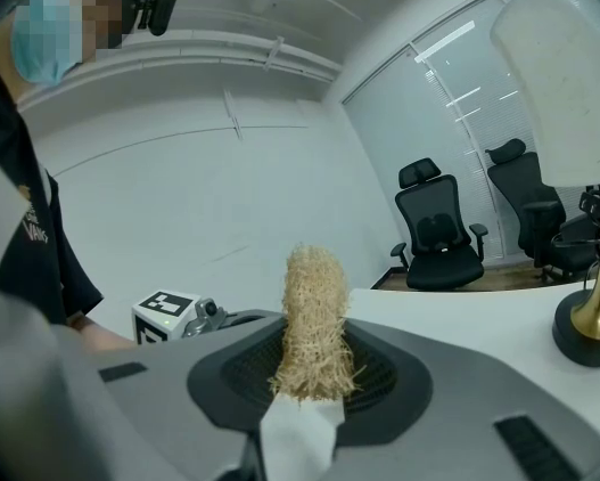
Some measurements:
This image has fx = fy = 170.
Question: Is the spot at pixel (336, 109) nearer the camera than the spot at pixel (191, 135) is? Return a boolean.
Answer: false

Question: Which is closer to where the photo was taken from, the spot at pixel (445, 161) or the spot at pixel (452, 176)?
Answer: Closer: the spot at pixel (452, 176)

Question: How far from the camera would you say the spot at pixel (197, 284) is? (Unit: m) A rough figure will do.
Answer: About 1.1 m.

